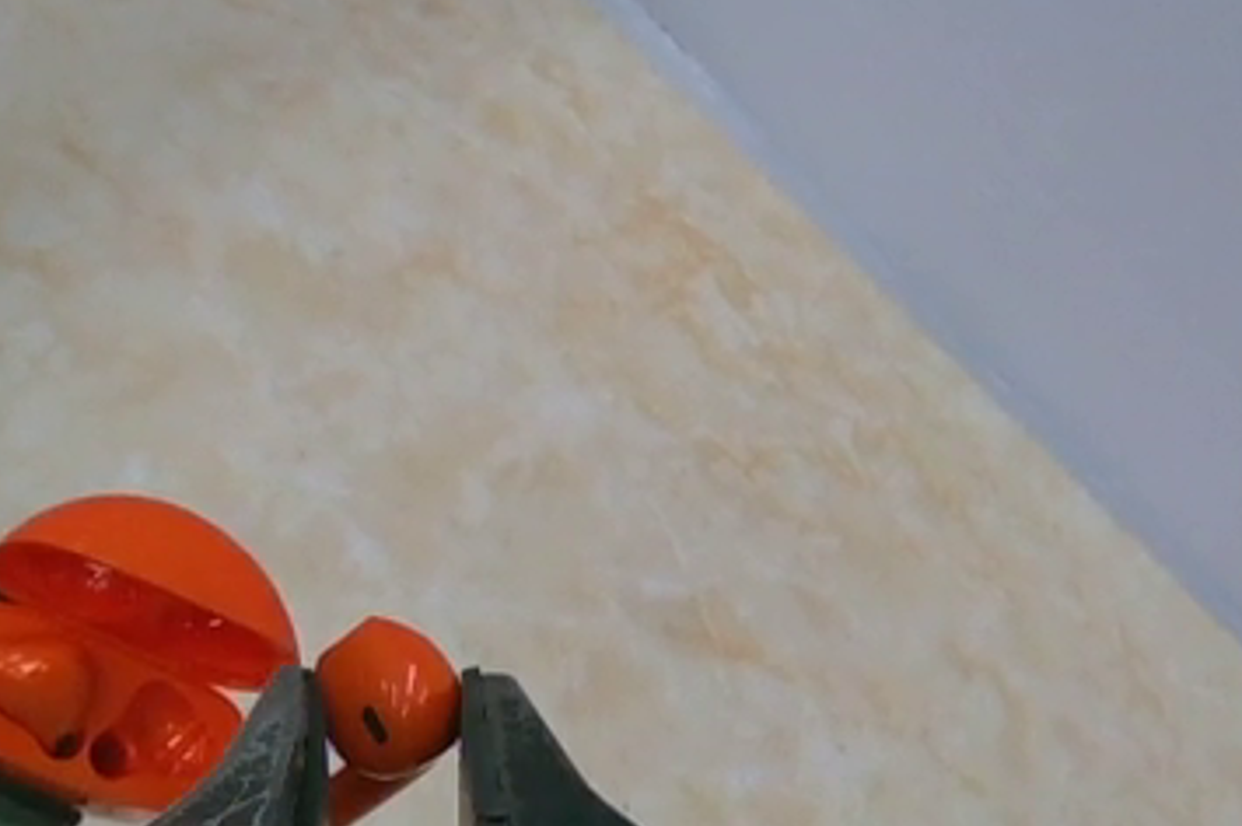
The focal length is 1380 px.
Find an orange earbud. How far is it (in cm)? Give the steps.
Position in the image: (390, 680)
Edge pixels: (382, 616), (398, 791)
Span in pixels = √((398 - 382)² + (791 - 616)²) = 176 px
True span ≈ 1.8 cm
Distance = focal length × true span / span in pixels = 1380 × 1.8 / 176 = 14.1 cm
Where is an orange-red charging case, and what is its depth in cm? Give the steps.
Position in the image: (85, 680)
Edge pixels: (12, 771), (210, 522)
Span in pixels = √((210 - 12)² + (771 - 522)²) = 318 px
True span ≈ 4.3 cm
Distance = focal length × true span / span in pixels = 1380 × 4.3 / 318 = 18.7 cm
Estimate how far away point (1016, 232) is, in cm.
67.2
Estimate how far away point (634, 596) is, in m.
0.559
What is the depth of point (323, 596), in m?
0.502
